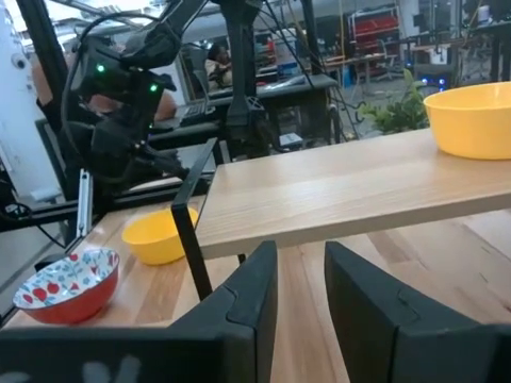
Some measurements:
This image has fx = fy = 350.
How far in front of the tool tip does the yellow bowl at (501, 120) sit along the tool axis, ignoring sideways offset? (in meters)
0.171 meters

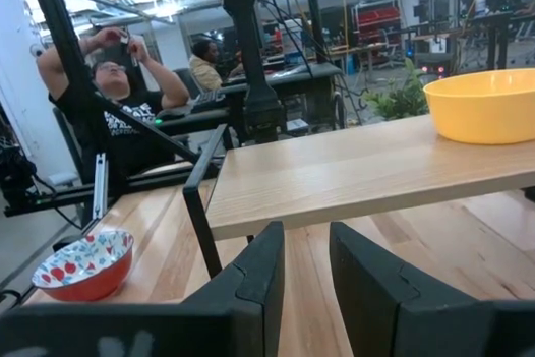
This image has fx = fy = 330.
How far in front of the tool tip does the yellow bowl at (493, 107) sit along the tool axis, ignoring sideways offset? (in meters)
0.174 meters

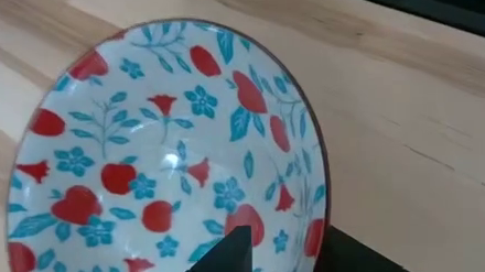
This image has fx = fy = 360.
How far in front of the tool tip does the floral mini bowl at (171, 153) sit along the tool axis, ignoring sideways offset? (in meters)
0.057 meters

